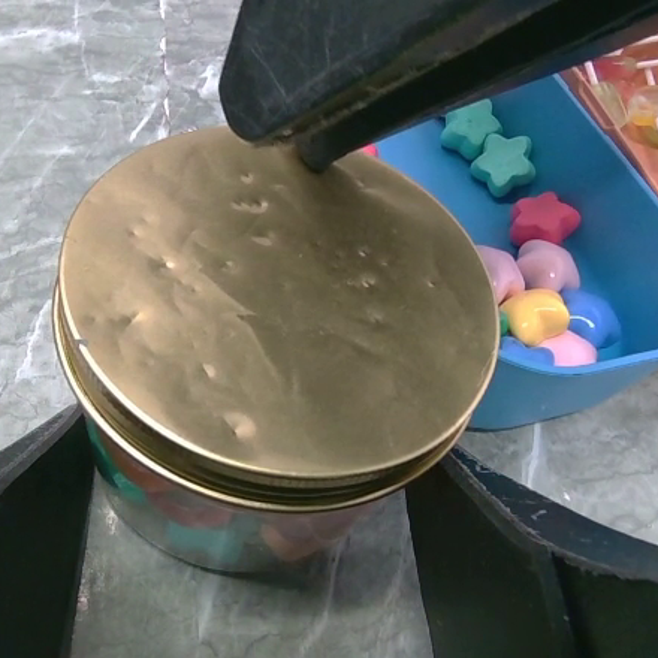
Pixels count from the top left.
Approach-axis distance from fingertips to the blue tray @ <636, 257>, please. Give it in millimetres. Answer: 67 mm
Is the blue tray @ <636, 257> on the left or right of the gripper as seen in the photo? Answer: right
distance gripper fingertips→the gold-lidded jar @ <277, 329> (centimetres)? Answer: 5.5 cm
